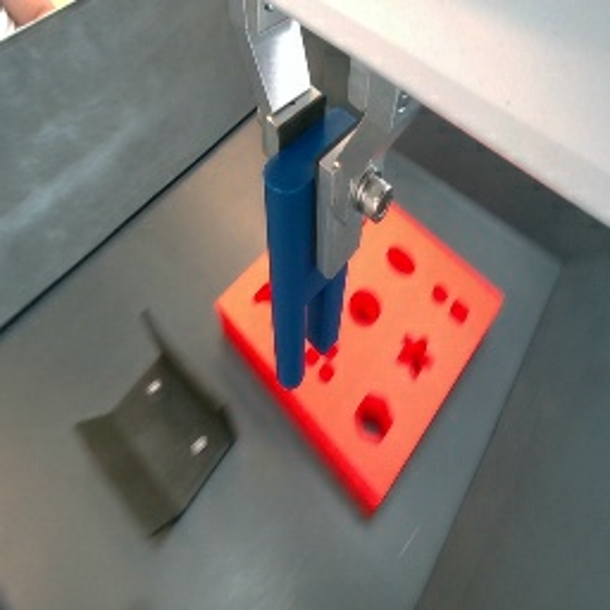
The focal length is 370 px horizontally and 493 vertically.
Between the spot at x=251, y=427 and the spot at x=158, y=291, the nearer to the camera turns out to be the spot at x=251, y=427.
The distance of the spot at x=94, y=65 from the spot at x=158, y=291 is about 25.4 centimeters.
The image puts the spot at x=565, y=523 at a depth of 29.9 centimeters.
Measured from the camera, the spot at x=263, y=518 is 36.8 centimeters away.
